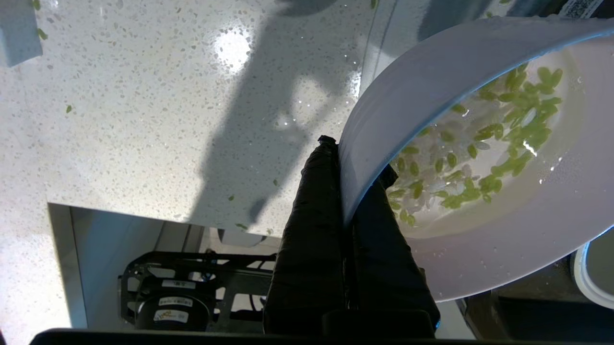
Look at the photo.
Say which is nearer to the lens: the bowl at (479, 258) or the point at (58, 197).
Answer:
The bowl at (479, 258)
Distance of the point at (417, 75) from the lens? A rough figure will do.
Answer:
About 10 cm
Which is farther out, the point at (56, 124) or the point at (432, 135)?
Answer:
The point at (56, 124)
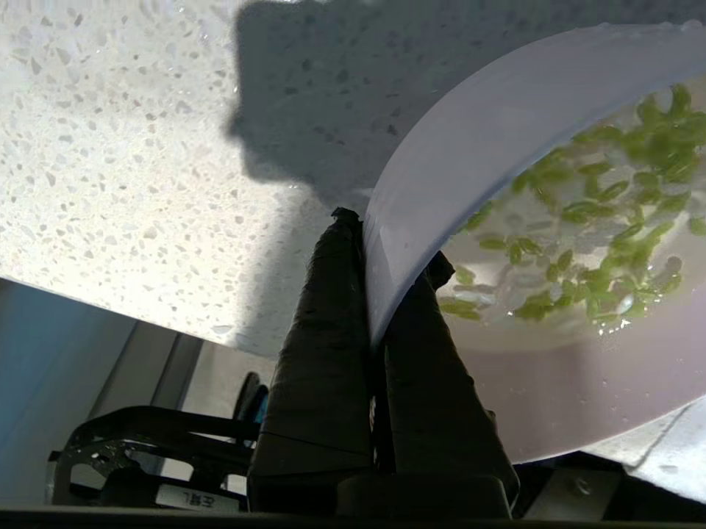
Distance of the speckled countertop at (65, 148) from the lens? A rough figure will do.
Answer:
About 16 cm
